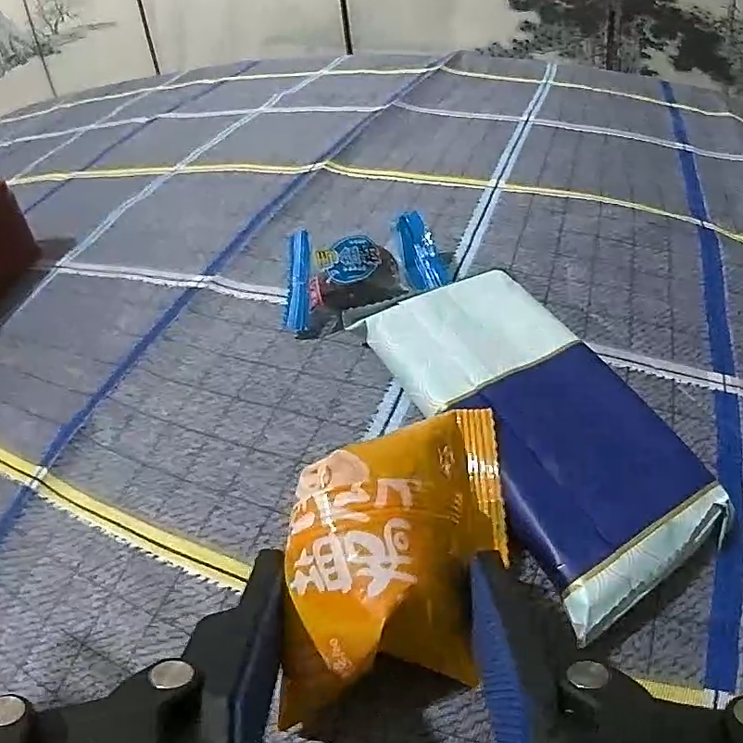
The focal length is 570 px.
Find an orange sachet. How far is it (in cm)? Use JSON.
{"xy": [384, 542], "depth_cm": 10.4}
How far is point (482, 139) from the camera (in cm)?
30.7
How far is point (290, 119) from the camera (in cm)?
36.7
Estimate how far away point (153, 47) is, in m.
1.053
